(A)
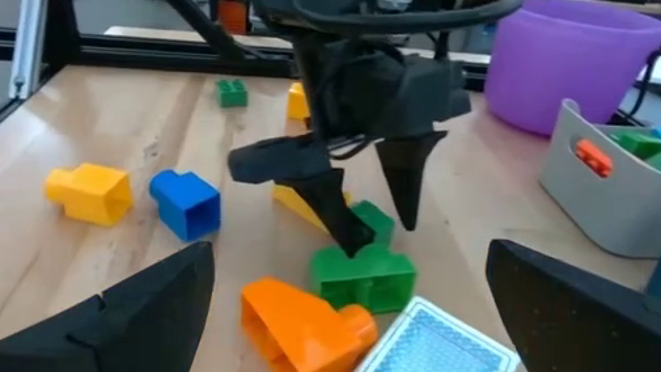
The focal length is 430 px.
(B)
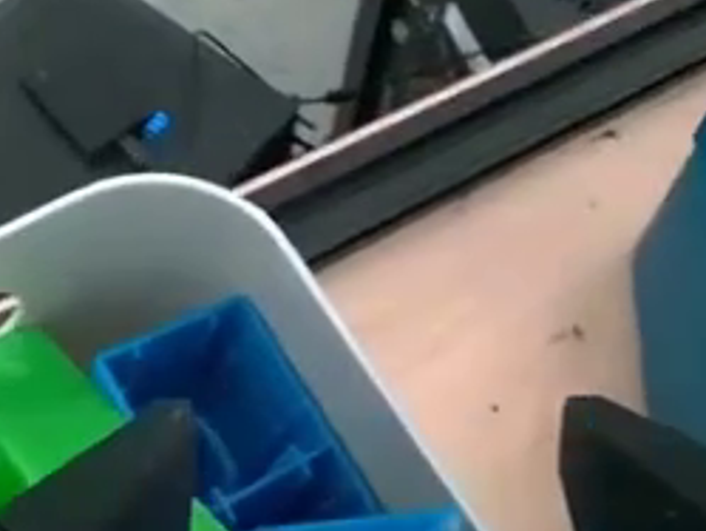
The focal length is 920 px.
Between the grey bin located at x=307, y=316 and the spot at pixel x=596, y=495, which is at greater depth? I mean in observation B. the grey bin located at x=307, y=316
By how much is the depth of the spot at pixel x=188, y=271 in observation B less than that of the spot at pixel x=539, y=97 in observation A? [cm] 33 centimetres
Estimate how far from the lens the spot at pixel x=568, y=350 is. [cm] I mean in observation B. roughly 23 centimetres
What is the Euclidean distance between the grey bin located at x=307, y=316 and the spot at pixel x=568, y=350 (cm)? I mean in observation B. roughly 11 centimetres
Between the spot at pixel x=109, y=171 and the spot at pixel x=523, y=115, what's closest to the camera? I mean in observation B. the spot at pixel x=523, y=115
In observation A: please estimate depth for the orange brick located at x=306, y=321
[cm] roughly 22 centimetres
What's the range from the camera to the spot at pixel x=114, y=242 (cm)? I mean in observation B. roughly 15 centimetres
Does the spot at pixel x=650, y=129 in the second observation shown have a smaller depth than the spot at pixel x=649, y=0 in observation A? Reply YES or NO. YES
